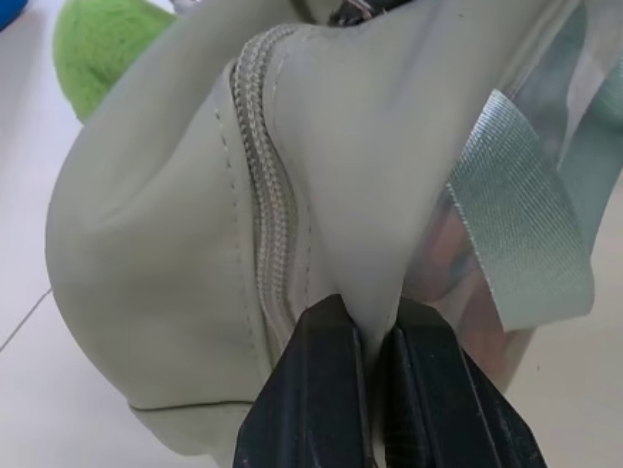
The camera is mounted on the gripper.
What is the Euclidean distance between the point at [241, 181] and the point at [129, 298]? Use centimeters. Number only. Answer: 3.5
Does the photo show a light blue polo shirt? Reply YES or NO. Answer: NO
